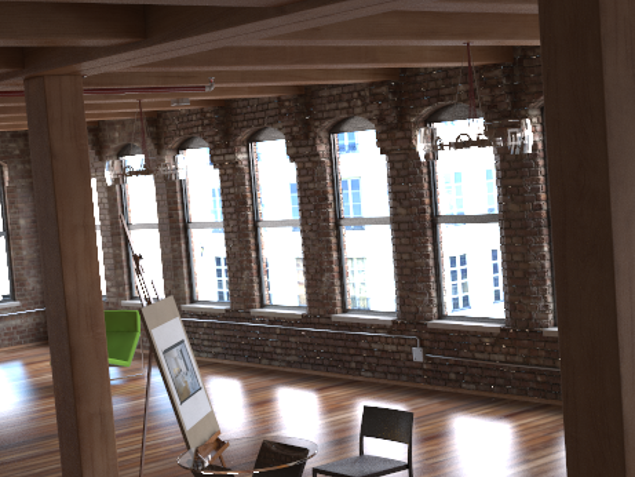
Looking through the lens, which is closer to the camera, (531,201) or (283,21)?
(283,21)

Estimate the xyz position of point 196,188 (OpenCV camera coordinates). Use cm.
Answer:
(-154, -64, 1548)

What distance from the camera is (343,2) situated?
18.5ft

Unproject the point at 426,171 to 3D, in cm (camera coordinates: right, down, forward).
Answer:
(109, -67, 1230)

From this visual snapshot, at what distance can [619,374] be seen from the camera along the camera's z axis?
481cm

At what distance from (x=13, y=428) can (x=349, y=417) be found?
3.38 m

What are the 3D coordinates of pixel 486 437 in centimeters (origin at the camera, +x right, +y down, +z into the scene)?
(140, 165, 1008)

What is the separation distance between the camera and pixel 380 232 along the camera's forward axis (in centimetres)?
1296

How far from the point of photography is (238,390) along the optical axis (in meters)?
13.1

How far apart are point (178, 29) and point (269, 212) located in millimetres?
7837

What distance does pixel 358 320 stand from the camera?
516 inches

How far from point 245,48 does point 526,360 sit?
421cm

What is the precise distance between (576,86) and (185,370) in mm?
3821

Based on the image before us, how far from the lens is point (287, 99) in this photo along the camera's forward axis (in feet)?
43.7

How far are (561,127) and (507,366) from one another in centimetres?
689

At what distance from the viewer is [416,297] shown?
40.7 ft

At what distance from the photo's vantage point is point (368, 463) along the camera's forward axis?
664cm

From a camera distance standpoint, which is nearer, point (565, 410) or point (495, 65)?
point (565, 410)

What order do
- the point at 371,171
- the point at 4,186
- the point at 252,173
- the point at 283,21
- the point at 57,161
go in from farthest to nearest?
the point at 4,186
the point at 252,173
the point at 371,171
the point at 57,161
the point at 283,21

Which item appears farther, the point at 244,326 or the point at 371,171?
the point at 244,326

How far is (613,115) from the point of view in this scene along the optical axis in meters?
4.78

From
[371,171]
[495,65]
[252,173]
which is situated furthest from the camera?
[252,173]

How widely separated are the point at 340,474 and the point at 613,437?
76.7 inches
